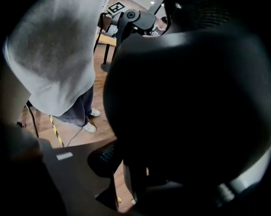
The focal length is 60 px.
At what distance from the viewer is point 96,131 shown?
2.627ft

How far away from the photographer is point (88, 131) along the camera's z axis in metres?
0.738

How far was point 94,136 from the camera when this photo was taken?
756 mm

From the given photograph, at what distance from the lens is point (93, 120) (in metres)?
0.851

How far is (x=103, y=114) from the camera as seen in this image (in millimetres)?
959

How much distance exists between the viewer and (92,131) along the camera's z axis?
2.477ft

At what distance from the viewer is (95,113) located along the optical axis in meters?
0.889

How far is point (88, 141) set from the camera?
2.234 ft
